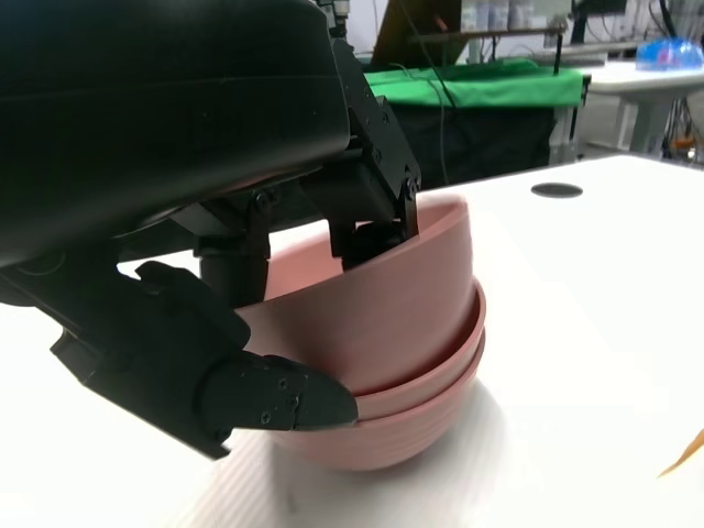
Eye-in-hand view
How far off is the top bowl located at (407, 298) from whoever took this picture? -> 144 mm
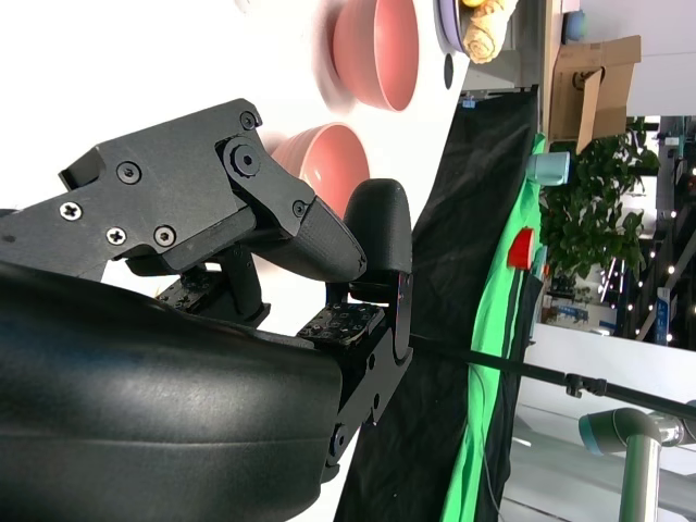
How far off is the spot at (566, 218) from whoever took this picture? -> 2985 mm
